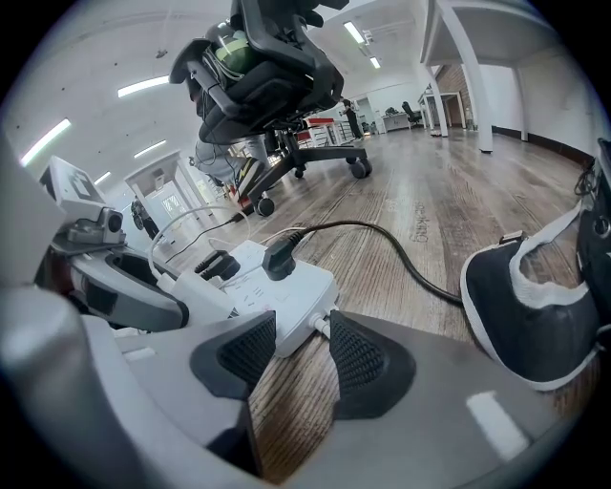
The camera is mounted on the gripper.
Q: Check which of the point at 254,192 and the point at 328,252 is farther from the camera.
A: point at 254,192
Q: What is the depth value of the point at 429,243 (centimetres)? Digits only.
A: 14.7
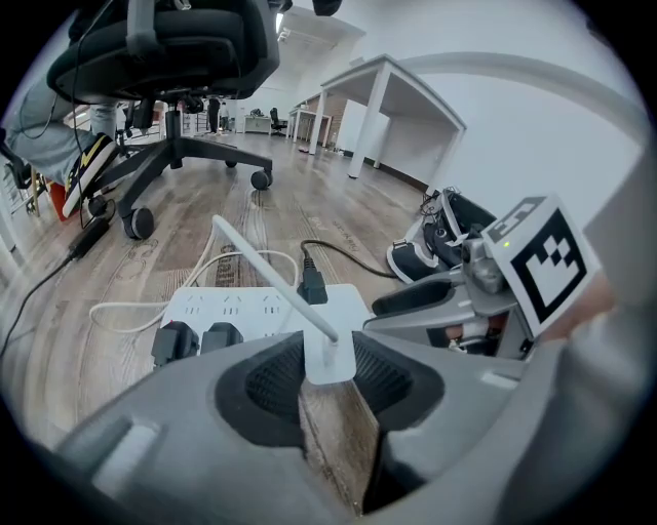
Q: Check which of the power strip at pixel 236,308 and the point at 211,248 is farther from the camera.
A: point at 211,248
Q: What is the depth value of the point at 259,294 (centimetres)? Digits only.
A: 16.1
